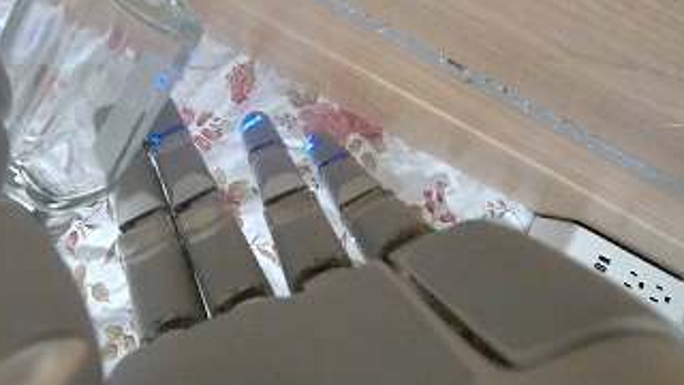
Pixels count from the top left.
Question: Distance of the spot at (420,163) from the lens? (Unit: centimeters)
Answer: Approximately 58.4 cm.

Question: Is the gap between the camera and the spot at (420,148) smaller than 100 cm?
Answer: Yes.

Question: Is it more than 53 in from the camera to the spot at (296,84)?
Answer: No.

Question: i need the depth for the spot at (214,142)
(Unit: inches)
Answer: Approximately 20.4 in.

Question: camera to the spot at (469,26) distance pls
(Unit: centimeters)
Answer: Approximately 25.1 cm.

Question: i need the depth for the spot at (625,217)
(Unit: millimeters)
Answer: Approximately 455 mm.

